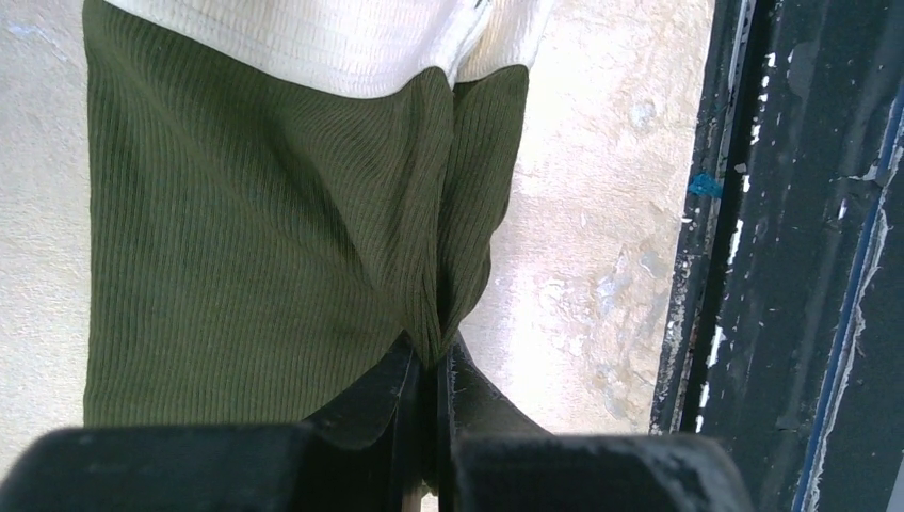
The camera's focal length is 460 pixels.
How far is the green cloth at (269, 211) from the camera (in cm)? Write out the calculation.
Physical span ~ 13.1 cm
Opposite edges: (91, 212), (504, 211)
Apparent span = sqrt((504 - 91)**2 + (212 - 211)**2) = 413 px
Distance = focal length * physical span / apparent span = 460 * 13.1 / 413 = 14.6 cm
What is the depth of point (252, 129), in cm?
14.1
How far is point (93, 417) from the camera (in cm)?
15.5
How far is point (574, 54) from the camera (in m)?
0.165
